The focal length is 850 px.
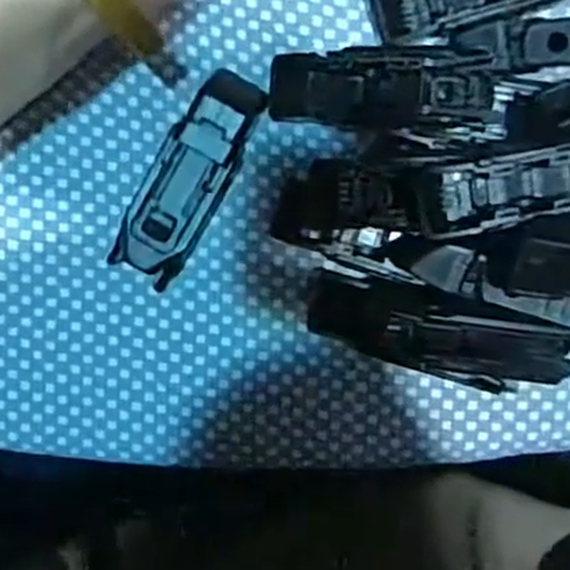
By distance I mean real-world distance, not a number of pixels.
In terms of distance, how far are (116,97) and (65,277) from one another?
0.058 m

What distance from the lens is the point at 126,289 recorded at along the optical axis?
0.266m

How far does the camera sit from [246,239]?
0.869 feet

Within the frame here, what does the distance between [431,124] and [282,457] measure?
112mm

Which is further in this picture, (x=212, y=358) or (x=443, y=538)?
(x=443, y=538)

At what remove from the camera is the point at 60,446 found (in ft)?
0.897

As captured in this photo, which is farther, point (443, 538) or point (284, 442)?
point (443, 538)

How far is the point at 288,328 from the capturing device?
0.266 meters

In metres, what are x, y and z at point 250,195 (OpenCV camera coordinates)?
(-0.011, -0.028, 0.264)

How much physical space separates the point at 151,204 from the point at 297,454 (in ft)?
0.297

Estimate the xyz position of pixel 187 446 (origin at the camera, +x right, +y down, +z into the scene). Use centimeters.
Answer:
(-3.1, 5.1, 27.1)

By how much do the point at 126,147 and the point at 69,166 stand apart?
0.018 meters

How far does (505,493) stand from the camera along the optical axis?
12.70 inches

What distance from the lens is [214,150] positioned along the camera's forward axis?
0.821ft

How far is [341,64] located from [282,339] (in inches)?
3.34

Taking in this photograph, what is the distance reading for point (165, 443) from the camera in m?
0.271

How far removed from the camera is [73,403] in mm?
271

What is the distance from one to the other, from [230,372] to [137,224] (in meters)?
0.054

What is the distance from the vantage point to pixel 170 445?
0.889 ft

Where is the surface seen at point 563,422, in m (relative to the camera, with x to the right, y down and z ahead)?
(0.089, 0.044, 0.268)
